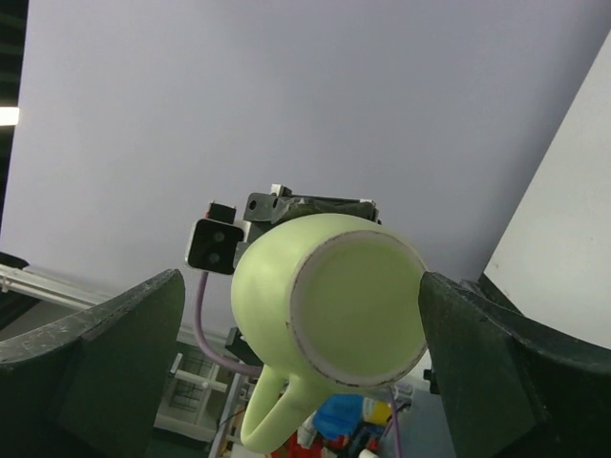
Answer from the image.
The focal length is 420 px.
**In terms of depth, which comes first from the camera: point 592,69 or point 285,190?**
Point 285,190.

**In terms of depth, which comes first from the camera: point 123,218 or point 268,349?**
Point 268,349.

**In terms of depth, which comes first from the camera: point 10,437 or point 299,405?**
Point 10,437.

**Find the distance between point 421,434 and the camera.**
Approx. 79.9 cm.

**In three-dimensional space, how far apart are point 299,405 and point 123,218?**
Approx. 76.5 cm.

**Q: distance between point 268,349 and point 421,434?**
Approx. 77.1 cm.

